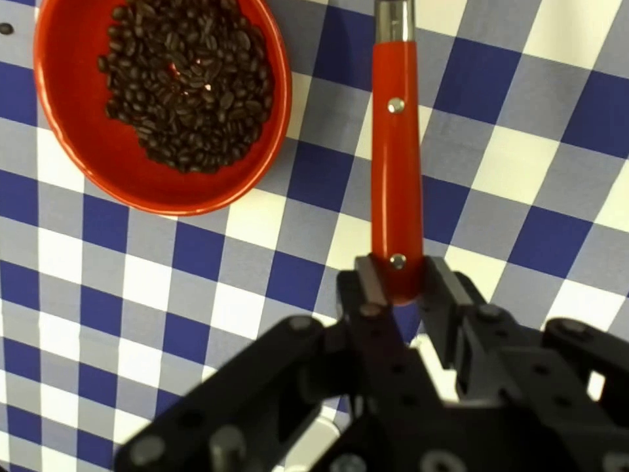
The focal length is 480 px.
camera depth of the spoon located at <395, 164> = 0.16 meters
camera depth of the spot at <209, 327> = 0.40 meters
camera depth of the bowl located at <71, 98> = 0.31 meters
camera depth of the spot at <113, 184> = 0.31 meters
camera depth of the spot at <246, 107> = 0.31 meters
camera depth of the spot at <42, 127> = 0.37 meters
